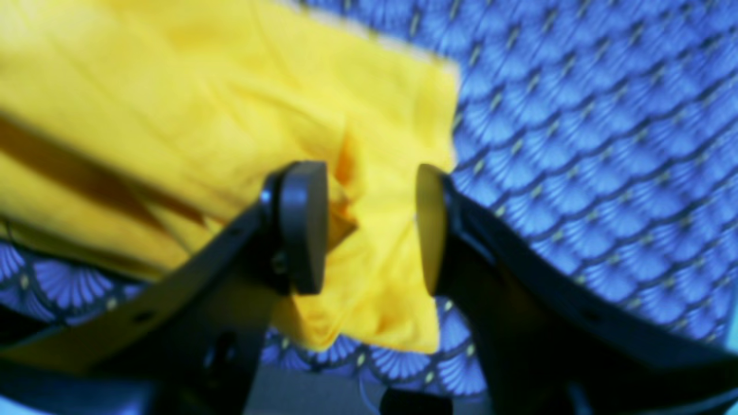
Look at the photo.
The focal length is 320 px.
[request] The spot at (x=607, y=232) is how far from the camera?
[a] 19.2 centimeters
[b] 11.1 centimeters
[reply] a
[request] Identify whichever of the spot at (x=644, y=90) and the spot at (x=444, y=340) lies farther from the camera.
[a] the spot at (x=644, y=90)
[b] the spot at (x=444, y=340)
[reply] a
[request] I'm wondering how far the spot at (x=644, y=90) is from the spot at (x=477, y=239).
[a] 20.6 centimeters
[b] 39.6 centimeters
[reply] a
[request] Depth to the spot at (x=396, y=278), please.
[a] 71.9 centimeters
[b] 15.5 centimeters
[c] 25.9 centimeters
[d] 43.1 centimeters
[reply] b
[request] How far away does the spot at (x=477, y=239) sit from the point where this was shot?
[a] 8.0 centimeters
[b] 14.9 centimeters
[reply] a
